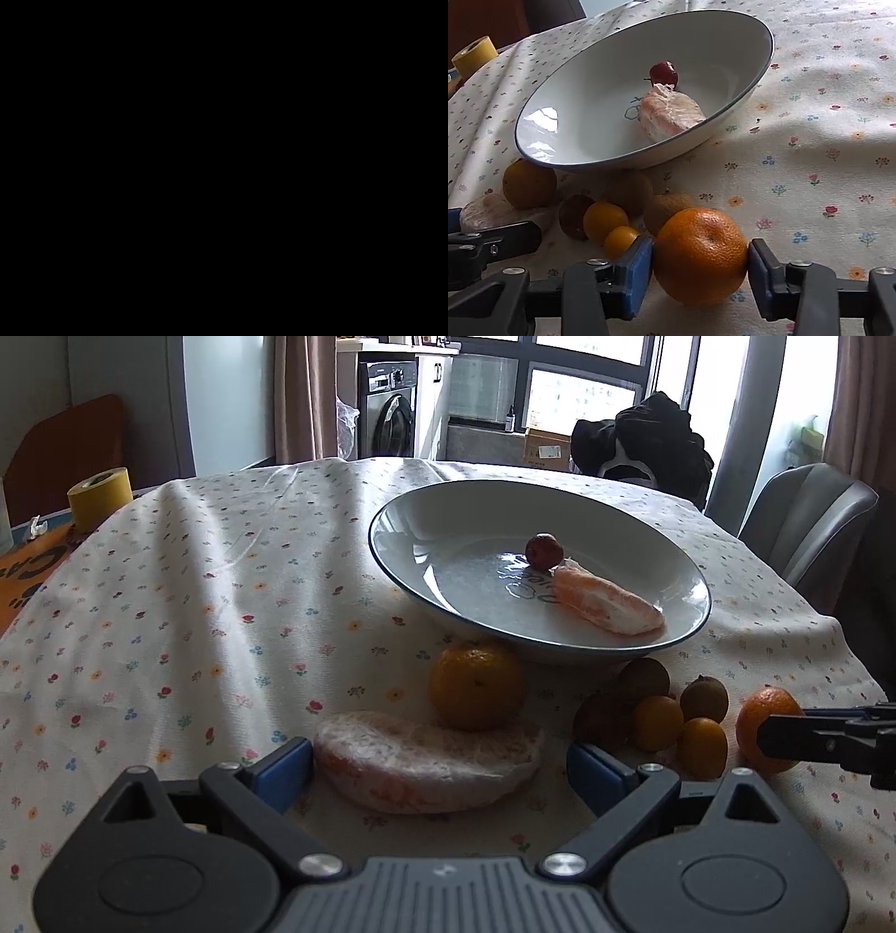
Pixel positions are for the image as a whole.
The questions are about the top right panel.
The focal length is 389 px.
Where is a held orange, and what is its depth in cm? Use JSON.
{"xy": [702, 256], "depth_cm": 12.9}
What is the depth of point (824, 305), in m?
0.075
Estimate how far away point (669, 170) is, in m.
0.241
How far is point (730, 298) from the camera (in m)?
0.166
